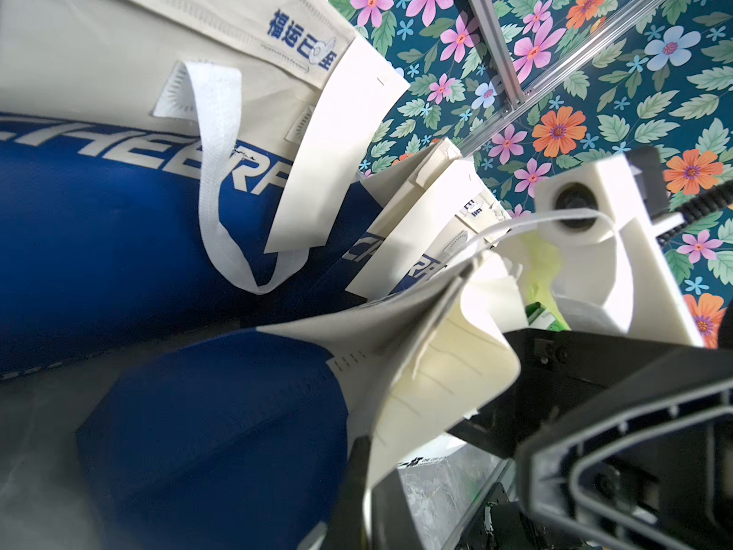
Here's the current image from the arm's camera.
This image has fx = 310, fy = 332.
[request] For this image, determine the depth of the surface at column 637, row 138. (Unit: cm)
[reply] 66.4
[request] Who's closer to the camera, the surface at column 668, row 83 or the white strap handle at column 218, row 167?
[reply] white strap handle at column 218, row 167
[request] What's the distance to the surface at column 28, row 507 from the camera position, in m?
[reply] 0.181
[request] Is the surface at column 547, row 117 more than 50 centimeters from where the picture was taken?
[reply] yep
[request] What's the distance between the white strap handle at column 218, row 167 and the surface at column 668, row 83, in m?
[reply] 0.929
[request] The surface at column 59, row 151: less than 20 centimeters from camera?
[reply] yep
